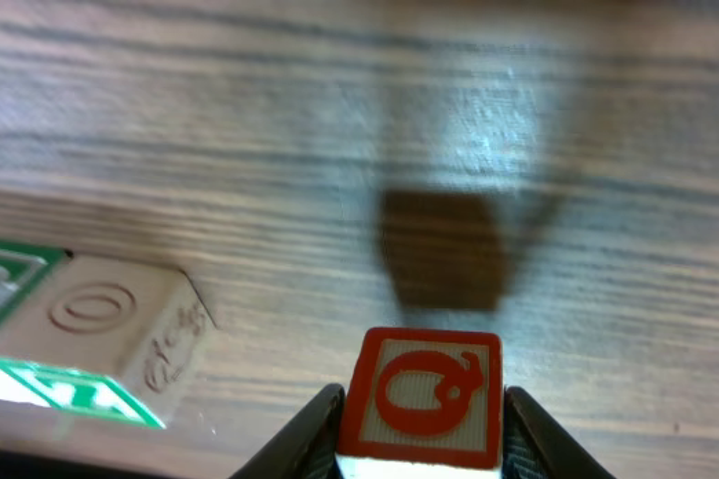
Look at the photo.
Prompt: Are the gripper fingertips closer than 3 cm to the wooden block @ [419, 441]? Yes or no?
Response: Yes.

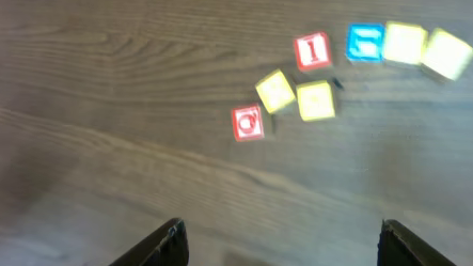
Prompt: Are the gripper fingertips closer than 10 cm to the yellow cube @ [276, 92]? Yes or no?
Response: No.

